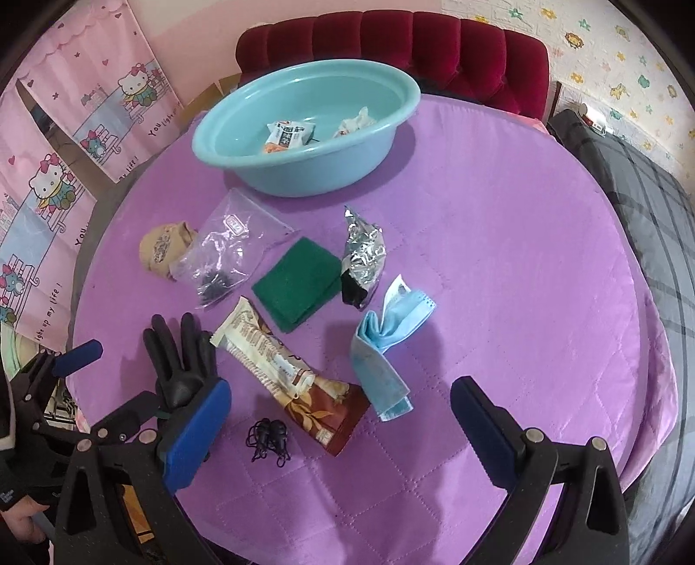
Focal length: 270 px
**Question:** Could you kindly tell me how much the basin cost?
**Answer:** Sorry, the photo can't show that.

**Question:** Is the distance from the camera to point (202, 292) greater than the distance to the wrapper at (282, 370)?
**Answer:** Yep.

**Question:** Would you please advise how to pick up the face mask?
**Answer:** Please grip it gently by a folded edge and avoid pulling on its ear loops.

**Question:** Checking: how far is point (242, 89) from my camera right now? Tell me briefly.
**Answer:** The camera depth at point (242, 89) is 11.0 in.

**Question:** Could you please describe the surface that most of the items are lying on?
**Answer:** They are lying on a round surface covered with a purple quilted cloth.

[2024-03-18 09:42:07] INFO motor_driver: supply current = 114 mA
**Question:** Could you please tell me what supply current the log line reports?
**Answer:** The log line reports a supply current of 114 mA.

